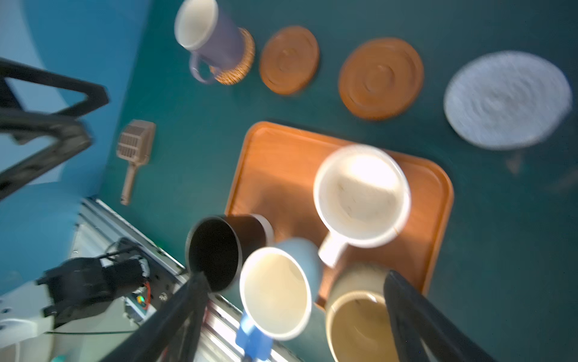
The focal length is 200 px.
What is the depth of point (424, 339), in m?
0.066
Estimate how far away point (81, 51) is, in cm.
47.2
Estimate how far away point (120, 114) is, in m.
0.554
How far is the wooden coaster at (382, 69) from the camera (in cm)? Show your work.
Physical size ≈ 11.1 cm
Edge pixels: (370, 41), (391, 116)
Apparent size = sqrt((391 - 370)^2 + (116 - 41)^2) = 78 px
Depth = focal length * physical size / apparent size = 200 * 11.1 / 78 = 28.5 cm
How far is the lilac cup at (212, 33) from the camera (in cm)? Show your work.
Physical size ≈ 8.9 cm
Edge pixels: (184, 47), (234, 24)
Apparent size = sqrt((234 - 184)^2 + (47 - 24)^2) = 55 px
Depth = focal length * physical size / apparent size = 200 * 8.9 / 55 = 32.4 cm
